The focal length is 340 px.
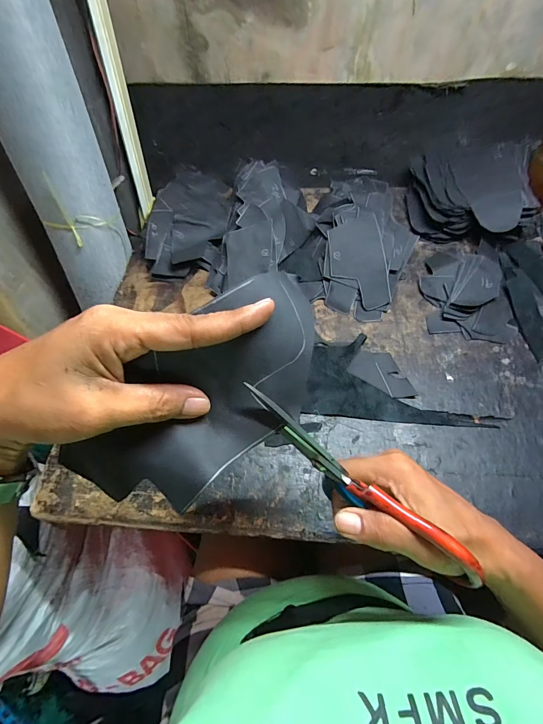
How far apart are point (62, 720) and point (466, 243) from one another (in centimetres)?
132.8

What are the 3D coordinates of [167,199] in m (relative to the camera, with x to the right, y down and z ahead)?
(-0.176, -0.275, 0.568)

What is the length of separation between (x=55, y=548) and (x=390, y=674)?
21.83 inches

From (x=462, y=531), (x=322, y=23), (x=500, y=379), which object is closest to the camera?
(x=462, y=531)

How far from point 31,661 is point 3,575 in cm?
57.7

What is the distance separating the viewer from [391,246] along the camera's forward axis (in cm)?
50.0

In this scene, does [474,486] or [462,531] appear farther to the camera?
[474,486]

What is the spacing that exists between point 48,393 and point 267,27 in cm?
64.9

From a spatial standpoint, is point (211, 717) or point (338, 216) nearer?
point (211, 717)

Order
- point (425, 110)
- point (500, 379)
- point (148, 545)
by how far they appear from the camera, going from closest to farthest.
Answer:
point (500, 379), point (425, 110), point (148, 545)

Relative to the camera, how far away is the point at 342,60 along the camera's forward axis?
545 mm

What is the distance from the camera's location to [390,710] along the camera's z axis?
177 millimetres

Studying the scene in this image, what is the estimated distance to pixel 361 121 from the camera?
61.0 centimetres

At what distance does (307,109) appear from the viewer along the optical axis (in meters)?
0.610

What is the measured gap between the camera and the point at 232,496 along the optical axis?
0.379 m

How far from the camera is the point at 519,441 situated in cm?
39.9

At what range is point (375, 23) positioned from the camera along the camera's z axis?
50.3 cm

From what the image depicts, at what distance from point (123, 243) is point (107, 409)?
495 mm

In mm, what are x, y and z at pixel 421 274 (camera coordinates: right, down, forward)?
(239, -139, 538)

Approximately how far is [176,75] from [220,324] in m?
0.648

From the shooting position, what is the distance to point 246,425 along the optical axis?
202 mm

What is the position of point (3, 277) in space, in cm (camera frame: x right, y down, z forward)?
(-44.5, -14.1, 55.9)

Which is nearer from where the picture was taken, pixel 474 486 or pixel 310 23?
pixel 474 486
